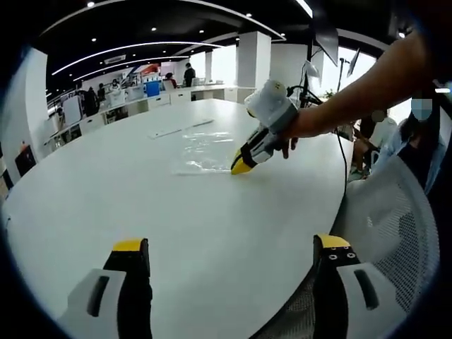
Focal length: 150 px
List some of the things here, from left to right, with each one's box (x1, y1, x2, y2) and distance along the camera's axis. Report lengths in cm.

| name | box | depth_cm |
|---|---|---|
| blue box | [145, 81, 160, 97] | 188.7 |
| white cabinet | [148, 94, 170, 110] | 204.1 |
| white cabinet | [170, 91, 191, 105] | 220.4 |
| clear plastic bag | [172, 132, 237, 175] | 40.1 |
| white cabinet | [224, 88, 237, 102] | 325.5 |

